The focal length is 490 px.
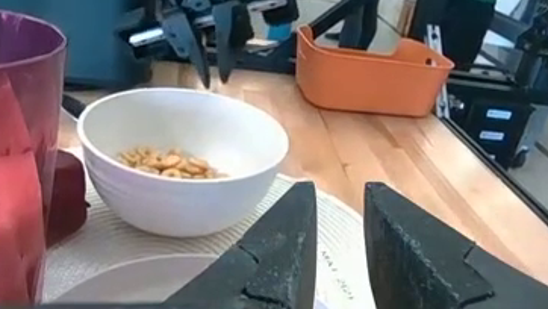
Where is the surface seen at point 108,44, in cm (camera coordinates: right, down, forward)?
(-18.1, -12.0, 53.6)

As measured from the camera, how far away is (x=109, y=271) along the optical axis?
0.315m

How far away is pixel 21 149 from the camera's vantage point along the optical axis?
232mm

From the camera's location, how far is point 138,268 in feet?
1.058

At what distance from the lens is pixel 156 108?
425 millimetres

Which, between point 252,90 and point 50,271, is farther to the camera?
point 252,90

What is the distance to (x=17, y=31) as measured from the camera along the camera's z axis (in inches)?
9.85

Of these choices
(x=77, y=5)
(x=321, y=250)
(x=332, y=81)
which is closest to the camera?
(x=321, y=250)

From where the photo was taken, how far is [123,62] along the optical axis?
0.553m

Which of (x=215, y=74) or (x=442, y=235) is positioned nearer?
(x=442, y=235)

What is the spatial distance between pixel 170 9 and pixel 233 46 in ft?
0.239

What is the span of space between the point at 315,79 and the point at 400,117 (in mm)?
128

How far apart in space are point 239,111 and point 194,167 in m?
0.066

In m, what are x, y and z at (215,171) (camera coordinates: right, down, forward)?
(-0.050, 0.014, 0.432)

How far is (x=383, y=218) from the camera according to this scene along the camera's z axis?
8.7 cm

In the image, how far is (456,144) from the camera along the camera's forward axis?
1.980 ft

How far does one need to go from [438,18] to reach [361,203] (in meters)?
0.428

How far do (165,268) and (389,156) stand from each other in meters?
0.300

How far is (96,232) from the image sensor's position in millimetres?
352

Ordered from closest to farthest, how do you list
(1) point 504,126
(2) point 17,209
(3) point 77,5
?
(2) point 17,209 < (3) point 77,5 < (1) point 504,126

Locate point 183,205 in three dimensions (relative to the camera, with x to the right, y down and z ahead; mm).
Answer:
(-61, 34, 342)

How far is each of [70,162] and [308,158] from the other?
24.1 centimetres

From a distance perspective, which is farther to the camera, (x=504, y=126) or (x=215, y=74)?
(x=504, y=126)
